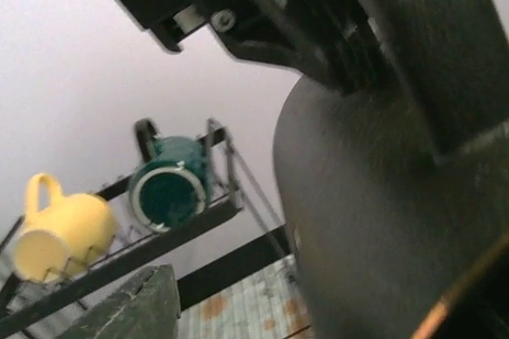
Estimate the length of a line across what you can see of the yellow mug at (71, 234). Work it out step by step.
Real size ≈ 9.1 cm
Edges: (22, 224), (110, 242)
Size in the image = √((110 - 22)² + (242 - 224)²) = 90 px
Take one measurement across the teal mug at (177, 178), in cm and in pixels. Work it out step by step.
Real size ≈ 7.3 cm
Edges: (134, 174), (208, 181)
Size in the image = √((208 - 134)² + (181 - 174)²) = 74 px
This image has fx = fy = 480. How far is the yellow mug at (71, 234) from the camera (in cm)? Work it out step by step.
Depth = focal length × real size / size in the image = 480 × 9.1 / 90 = 48.5 cm
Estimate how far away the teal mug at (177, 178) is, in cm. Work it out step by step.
Depth = focal length × real size / size in the image = 480 × 7.3 / 74 = 47.4 cm
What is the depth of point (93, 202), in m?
0.54
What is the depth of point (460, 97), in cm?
6.3
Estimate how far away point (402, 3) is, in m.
0.06
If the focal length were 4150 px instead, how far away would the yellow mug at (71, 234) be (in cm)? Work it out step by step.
Depth = focal length × real size / size in the image = 4150 × 9.1 / 90 = 419.6 cm
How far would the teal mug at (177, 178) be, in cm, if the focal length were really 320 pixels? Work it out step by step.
Depth = focal length × real size / size in the image = 320 × 7.3 / 74 = 31.6 cm
